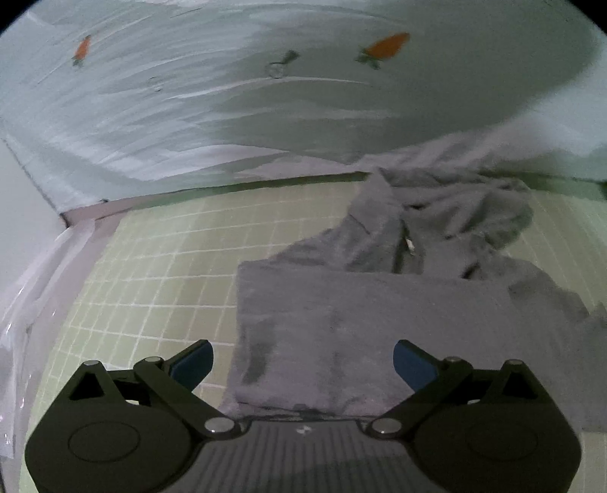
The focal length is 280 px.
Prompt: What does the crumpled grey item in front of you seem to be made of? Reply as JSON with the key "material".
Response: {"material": "fabric"}

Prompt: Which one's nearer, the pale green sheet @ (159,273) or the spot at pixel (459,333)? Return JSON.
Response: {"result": "spot at pixel (459,333)"}

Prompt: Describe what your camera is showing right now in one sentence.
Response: A partly folded grey garment lies on a pale green checked surface in front of my open black gripper, with a pale sheet printed with carrots hanging behind it.

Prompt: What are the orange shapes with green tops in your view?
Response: Printed carrots

